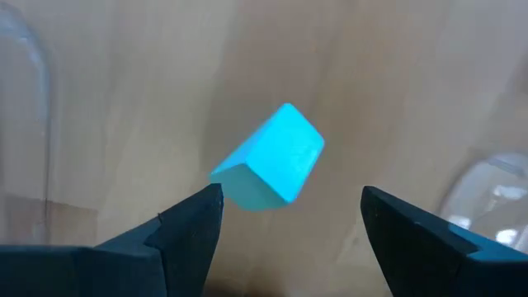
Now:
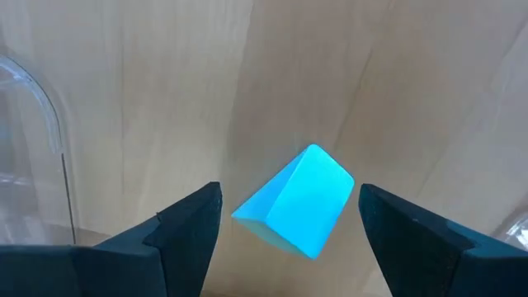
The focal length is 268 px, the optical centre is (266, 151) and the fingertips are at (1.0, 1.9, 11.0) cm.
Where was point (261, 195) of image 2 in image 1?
[241, 148]
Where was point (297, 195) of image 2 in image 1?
[275, 142]
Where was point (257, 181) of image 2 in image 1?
[235, 141]
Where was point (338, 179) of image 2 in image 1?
[309, 134]
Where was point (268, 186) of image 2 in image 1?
[246, 143]
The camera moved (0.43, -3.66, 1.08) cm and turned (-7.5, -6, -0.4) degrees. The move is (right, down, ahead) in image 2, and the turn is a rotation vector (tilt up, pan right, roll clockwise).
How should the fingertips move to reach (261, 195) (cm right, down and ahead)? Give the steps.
In image 1: (241, 148)
Lens distortion: small
With the camera's turn undone = (241, 148) rotated by (7.5, 6, 0.4) degrees = (269, 113)
Parallax in y = 113 − 195 = -82 px
Pixels from centre = 113 − 151 = -38 px
Depth = (focal length × move down − pixels from centre × move ahead) ÷ parallax = (268 × (-3.66) − (-38) × 1.08) ÷ (-82) = (-980.88 − (-41.04)) ÷ (-82) = -939.84 ÷ (-82) = 11.5 cm
Right of the camera = (x − centre x) × depth ÷ focal length = (261 − 266) × 11.5 ÷ 268 = -0.2 cm
Down from the camera = (y − centre y) × depth ÷ focal length = (195 − 151) × 11.5 ÷ 268 = 1.9 cm
From the fingertips = (right, down, depth) − fingertips = (-0.2, 1.9, 11.5) − (1.0, 1.9, 11.0) = (-1.2, 0.0, 0.5) cm
Between the fingers? maybe
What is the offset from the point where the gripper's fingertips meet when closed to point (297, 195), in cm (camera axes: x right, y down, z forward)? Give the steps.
In image 1: (275, 142)
Lens distortion: small
With the camera's turn undone = (275, 142) rotated by (7.5, 6, 0.4) degrees = (304, 106)
Parallax in y = 106 − 195 = -89 px
Pixels from centre = 106 − 151 = -45 px
Depth = (focal length × move down − pixels from centre × move ahead) ÷ parallax = (268 × (-3.66) − (-45) × 1.08) ÷ (-89) = (-980.88 − (-48.6)) ÷ (-89) = -932.28 ÷ (-89) = 10.5 cm
Right of the camera = (x − centre x) × depth ÷ focal length = (297 − 266) × 10.5 ÷ 268 = 1.2 cm
Down from the camera = (y − centre y) × depth ÷ focal length = (195 − 151) × 10.5 ÷ 268 = 1.7 cm
From the fingertips = (right, down, depth) − fingertips = (1.2, 1.7, 10.5) − (1.0, 1.9, 11.0) = (0.2, -0.2, -0.5) cm
Between the fingers? yes
